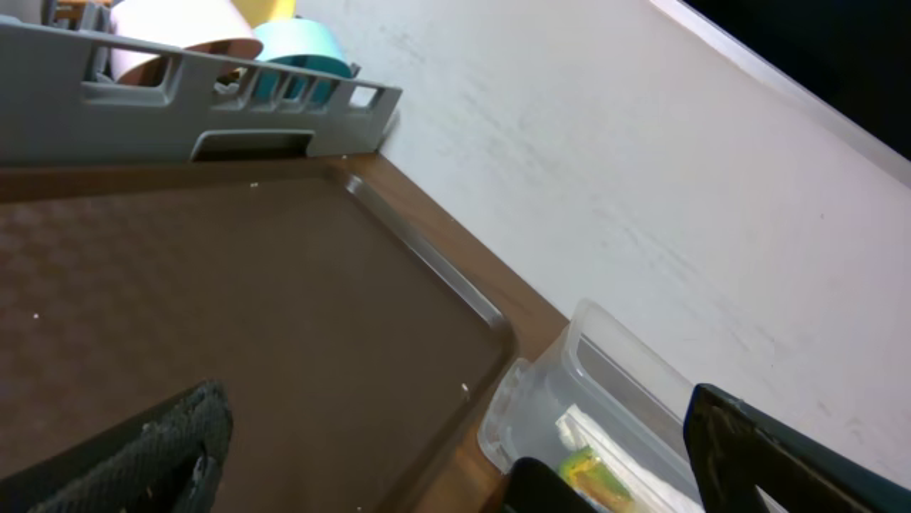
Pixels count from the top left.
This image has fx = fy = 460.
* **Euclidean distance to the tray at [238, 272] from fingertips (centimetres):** 28.0
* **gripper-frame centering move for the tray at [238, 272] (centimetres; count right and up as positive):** [-15.3, -7.7]
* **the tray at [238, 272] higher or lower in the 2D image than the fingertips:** higher
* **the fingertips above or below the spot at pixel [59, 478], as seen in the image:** above
